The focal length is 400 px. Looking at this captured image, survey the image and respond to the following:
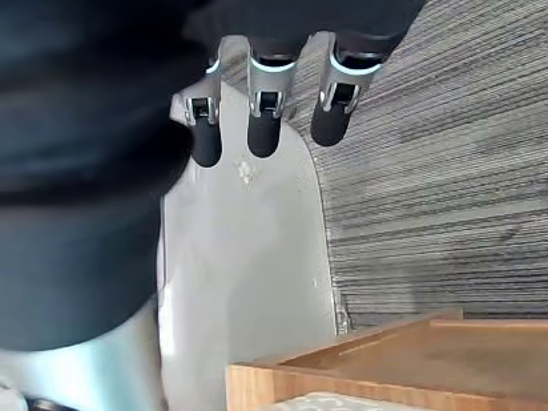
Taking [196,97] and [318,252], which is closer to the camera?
[196,97]

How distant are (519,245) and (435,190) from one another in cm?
13.9

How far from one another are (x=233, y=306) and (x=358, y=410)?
1.019 feet

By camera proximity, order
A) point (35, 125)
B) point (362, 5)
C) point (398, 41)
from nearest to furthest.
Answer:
point (35, 125), point (362, 5), point (398, 41)

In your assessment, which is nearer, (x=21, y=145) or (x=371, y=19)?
(x=21, y=145)

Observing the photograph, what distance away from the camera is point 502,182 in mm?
610

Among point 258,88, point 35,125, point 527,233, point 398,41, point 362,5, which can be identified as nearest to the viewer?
point 35,125

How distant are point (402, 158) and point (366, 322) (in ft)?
0.989

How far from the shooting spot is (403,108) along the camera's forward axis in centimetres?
71.5

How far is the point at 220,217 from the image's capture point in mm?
540

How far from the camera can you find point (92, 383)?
6.1 centimetres

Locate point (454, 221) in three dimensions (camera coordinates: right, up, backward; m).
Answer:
(0.280, -0.024, -0.655)

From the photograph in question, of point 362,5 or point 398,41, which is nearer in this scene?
point 362,5

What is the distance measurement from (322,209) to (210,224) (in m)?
0.284

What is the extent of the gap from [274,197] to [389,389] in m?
0.406

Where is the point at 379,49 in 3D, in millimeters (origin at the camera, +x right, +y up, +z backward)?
(32, 48, -124)

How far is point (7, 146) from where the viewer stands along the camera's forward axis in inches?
1.63

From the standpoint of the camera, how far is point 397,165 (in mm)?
722

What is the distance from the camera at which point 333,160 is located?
0.816m

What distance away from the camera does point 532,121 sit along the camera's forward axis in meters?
0.585

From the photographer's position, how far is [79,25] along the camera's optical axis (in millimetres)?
39

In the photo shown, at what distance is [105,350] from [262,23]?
6.0cm

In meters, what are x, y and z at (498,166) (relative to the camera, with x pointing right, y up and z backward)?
(0.326, 0.057, -0.614)
